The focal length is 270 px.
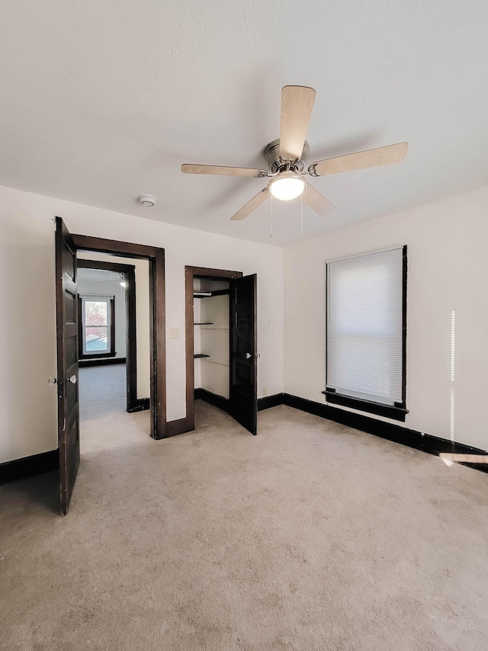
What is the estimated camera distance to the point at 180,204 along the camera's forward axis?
2709 millimetres

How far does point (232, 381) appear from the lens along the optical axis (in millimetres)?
3955

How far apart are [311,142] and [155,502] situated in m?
2.81

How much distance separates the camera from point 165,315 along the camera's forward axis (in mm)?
3232

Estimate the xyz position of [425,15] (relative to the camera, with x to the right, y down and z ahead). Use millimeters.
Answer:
(698, -1195, 1034)

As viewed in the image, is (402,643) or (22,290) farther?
(22,290)

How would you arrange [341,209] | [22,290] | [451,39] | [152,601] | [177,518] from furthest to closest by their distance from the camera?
[341,209]
[22,290]
[177,518]
[152,601]
[451,39]

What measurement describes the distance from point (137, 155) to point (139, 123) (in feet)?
1.16

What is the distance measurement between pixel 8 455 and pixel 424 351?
4.14m

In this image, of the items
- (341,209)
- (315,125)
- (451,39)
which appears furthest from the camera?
(341,209)

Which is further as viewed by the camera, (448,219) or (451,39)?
(448,219)

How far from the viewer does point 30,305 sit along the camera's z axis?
2.46 metres

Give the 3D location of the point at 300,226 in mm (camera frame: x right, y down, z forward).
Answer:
(710, -1251, 3398)

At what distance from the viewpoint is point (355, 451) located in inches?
113

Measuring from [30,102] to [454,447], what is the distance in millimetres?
4162

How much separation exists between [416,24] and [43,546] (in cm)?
327

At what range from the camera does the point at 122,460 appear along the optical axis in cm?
269

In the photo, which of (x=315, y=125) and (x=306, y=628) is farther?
(x=315, y=125)

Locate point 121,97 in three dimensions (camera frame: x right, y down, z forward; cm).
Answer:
(-64, -119, 140)

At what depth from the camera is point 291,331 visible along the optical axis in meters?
4.30

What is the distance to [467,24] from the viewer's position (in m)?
1.06

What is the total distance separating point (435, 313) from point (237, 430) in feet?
8.61

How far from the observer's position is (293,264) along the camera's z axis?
4.25 metres
